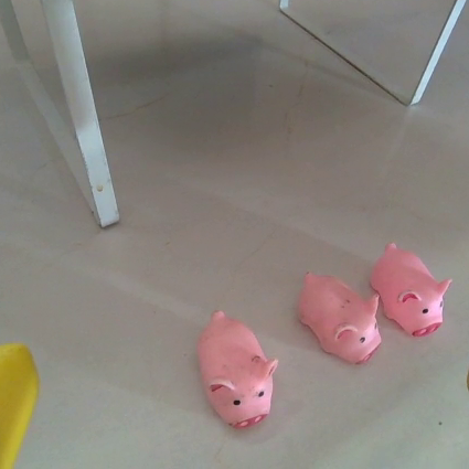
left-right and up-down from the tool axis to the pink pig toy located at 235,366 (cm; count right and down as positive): [-1, 7]
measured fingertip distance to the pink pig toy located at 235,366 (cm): 10
